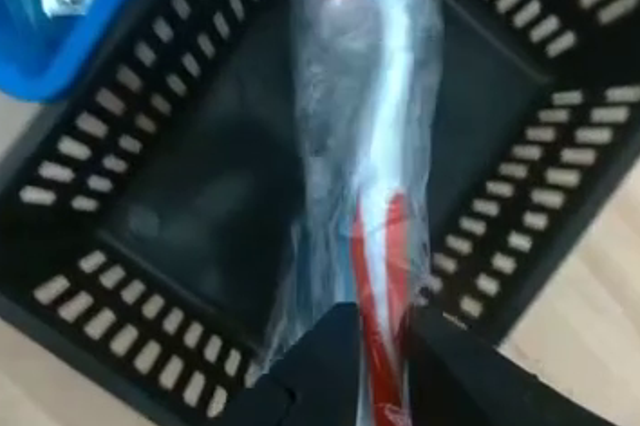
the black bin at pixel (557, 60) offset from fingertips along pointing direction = 3.6 inches
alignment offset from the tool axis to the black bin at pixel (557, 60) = 2.2 inches right, 1.6 inches up
